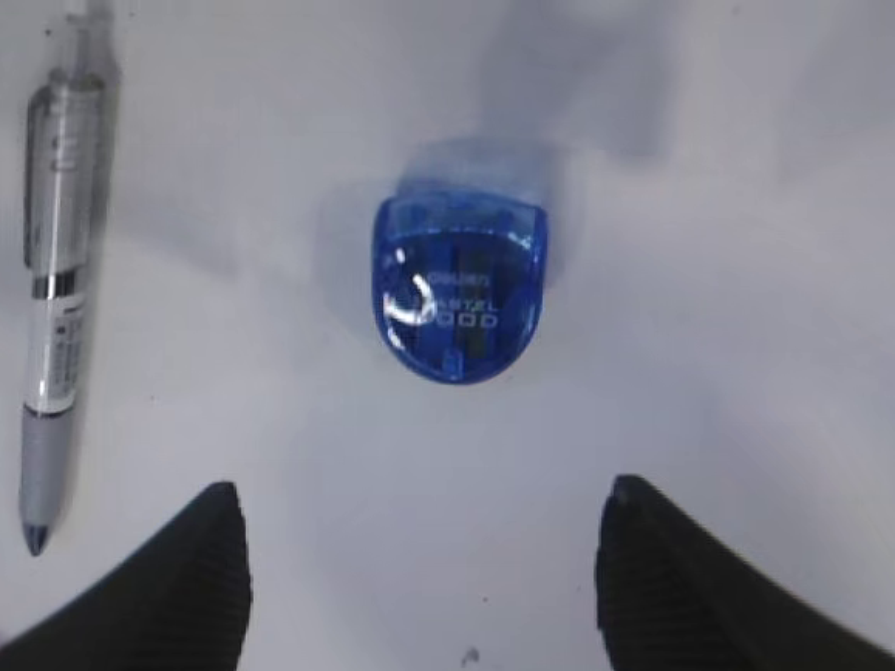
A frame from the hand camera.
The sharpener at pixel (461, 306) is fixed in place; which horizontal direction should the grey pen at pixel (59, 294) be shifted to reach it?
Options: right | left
right
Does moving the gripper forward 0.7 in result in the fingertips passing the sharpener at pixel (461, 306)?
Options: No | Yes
No
